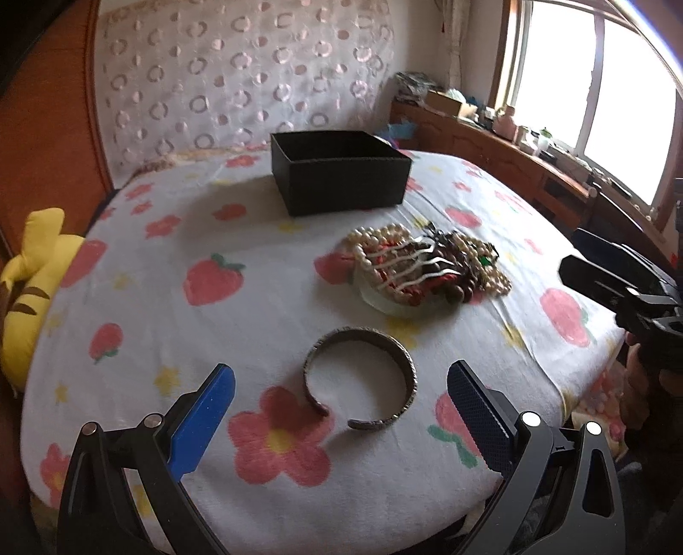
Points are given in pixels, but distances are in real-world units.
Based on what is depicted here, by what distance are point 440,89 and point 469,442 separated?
2468 millimetres

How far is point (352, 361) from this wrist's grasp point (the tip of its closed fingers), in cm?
2.1

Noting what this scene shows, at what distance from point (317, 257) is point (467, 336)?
12.9 centimetres

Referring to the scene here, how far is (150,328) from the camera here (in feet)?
0.478

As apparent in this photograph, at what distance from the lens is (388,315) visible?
0.572ft

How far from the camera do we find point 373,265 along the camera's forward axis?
0.600ft

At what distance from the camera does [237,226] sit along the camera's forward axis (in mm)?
230

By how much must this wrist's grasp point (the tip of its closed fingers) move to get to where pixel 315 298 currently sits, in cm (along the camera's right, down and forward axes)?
(-1.7, -2.9, 4.8)

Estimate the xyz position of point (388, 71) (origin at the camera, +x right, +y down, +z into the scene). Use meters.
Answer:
(0.400, -1.853, 1.626)

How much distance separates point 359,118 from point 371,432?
7.696ft

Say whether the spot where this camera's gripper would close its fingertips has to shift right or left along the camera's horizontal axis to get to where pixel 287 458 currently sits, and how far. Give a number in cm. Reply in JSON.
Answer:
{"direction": "left", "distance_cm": 2.6}

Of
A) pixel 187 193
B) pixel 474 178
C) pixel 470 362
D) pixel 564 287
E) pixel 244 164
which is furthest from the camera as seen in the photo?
pixel 474 178

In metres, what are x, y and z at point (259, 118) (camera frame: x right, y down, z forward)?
(-0.635, -1.337, 1.652)

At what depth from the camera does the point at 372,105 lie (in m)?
1.827

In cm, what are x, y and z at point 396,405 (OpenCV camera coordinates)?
(3.0, 6.3, 13.2)

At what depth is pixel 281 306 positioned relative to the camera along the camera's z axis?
0.563ft

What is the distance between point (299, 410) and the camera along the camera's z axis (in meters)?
0.126

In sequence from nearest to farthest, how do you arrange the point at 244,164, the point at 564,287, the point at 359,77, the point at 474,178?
the point at 564,287 → the point at 244,164 → the point at 474,178 → the point at 359,77

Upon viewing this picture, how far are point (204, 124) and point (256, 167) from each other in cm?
184.3

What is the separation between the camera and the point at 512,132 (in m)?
1.200

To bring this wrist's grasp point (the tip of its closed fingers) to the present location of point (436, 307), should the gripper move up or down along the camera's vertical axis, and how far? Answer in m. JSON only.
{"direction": "up", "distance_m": 0.023}

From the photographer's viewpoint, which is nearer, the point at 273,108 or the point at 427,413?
the point at 427,413

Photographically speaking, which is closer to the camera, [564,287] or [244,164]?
[564,287]

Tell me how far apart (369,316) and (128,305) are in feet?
0.609

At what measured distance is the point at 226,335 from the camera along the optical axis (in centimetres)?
15.2

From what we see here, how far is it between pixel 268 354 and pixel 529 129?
1.929 meters

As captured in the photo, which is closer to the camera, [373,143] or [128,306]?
[128,306]
